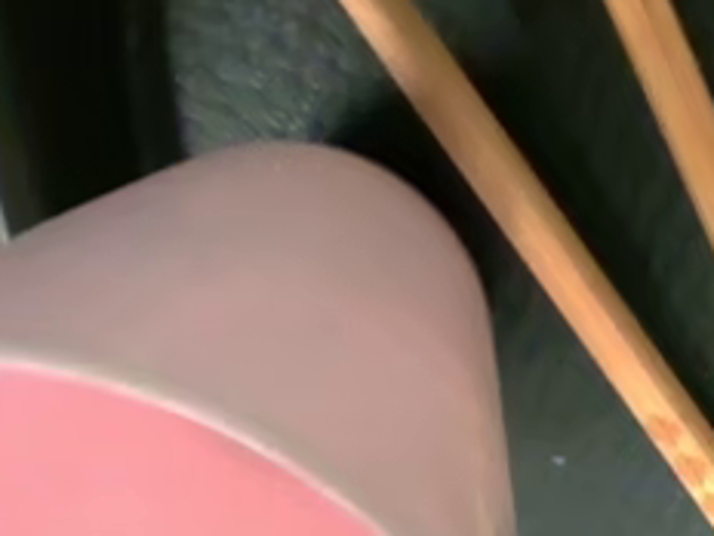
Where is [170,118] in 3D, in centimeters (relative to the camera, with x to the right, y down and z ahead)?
(-2.9, -2.4, 16.8)

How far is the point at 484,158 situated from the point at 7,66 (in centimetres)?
7.6

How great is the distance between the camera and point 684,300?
139mm

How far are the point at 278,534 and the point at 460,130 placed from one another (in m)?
0.06

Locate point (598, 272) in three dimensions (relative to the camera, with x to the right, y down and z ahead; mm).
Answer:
(34, 1, 135)

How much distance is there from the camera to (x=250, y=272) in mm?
92

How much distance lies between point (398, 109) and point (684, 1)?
0.147 ft

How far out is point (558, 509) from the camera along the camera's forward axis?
0.522 ft

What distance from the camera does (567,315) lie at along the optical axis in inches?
5.41

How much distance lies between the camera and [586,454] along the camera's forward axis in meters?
0.15

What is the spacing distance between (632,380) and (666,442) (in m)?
0.01

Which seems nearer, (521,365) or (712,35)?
(712,35)

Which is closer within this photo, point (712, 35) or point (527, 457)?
point (712, 35)

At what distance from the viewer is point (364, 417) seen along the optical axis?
0.270 ft

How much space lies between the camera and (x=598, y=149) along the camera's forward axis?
137 mm

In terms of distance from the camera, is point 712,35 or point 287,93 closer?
point 712,35

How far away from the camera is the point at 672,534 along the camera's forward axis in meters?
0.15

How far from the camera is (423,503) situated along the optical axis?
8.0 cm

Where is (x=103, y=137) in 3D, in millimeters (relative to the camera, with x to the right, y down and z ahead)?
(-40, -21, 169)
